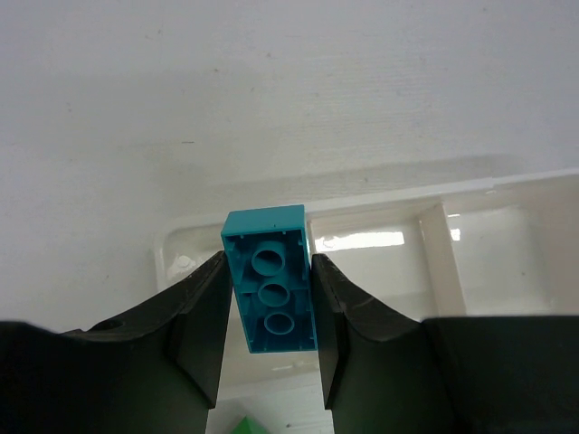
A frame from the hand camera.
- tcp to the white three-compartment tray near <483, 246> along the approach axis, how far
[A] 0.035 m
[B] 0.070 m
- [B] 0.070 m
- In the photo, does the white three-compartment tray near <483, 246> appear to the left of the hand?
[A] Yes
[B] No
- [B] No
